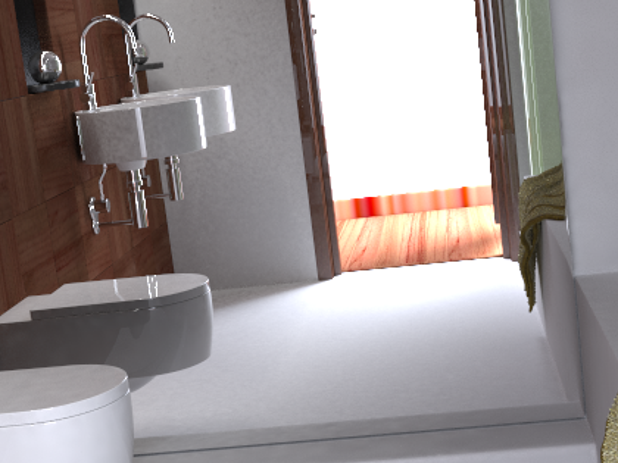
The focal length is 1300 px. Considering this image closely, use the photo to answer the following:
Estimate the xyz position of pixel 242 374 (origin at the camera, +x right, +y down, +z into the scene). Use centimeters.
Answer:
(-15, 32, 296)

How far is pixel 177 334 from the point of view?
116 inches

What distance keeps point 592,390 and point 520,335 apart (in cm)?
24

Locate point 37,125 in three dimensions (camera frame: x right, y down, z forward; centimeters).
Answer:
(-60, -23, 290)

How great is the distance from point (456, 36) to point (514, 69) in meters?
0.14

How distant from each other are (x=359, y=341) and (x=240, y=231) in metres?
0.36

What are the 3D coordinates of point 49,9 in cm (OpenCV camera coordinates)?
(-57, -48, 286)

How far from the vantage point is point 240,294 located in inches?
115

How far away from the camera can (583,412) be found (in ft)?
9.49

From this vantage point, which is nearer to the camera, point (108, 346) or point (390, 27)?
point (390, 27)

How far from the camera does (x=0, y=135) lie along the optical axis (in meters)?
2.91

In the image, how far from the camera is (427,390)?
292 centimetres

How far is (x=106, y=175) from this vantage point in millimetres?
2906

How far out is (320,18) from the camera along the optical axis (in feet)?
9.20

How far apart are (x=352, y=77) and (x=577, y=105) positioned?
486 mm

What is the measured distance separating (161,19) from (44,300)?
69 centimetres

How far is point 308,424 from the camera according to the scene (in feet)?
9.71

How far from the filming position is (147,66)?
286 cm

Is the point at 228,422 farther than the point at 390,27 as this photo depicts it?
Yes

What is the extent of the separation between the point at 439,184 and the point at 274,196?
1.19 feet
